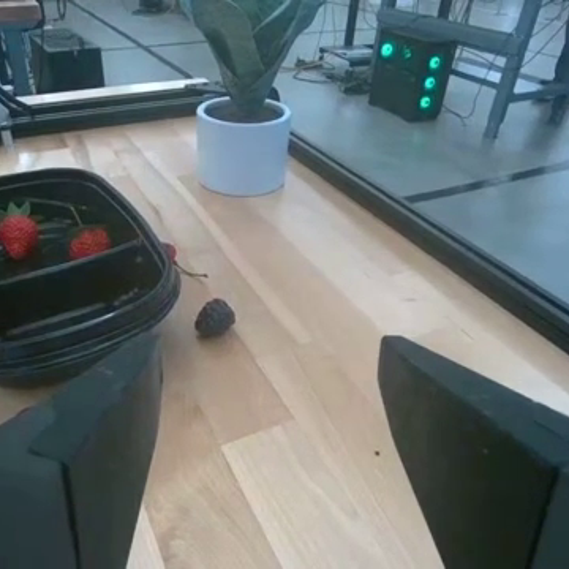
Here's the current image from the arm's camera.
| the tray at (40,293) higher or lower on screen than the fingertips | higher |
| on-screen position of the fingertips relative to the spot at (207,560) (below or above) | above |
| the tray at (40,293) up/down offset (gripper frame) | down by 0.074 meters |
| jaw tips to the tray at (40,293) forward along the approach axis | 0.229 meters |
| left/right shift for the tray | left by 0.133 meters |
